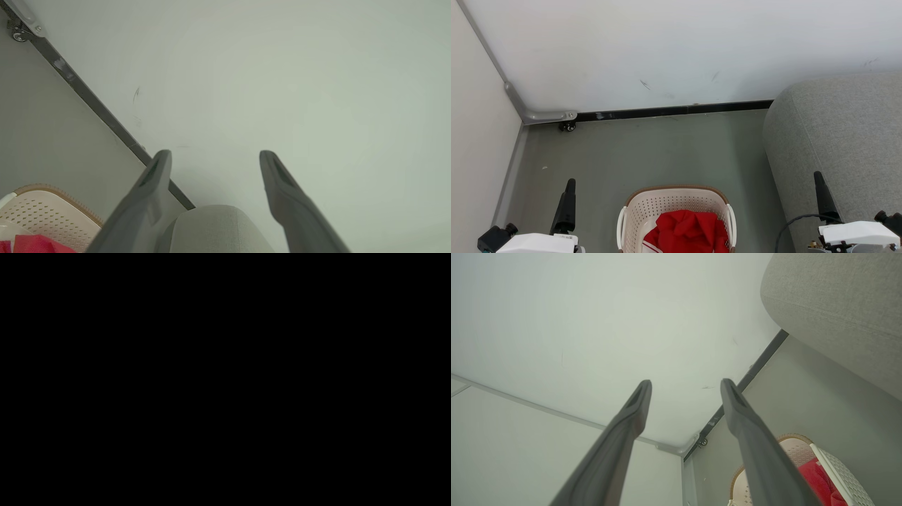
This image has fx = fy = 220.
(1) Estimate the distance from the camera to the basket at (51, 204). Answer in mm.
Solution: Estimated at 417 mm.
(2) Say the depth of the spot at pixel (398, 151). Answer in mm.
Solution: Somewhere near 915 mm.
(3) What's the depth to the spot at pixel (275, 9), in mm?
Solution: It's 657 mm away.
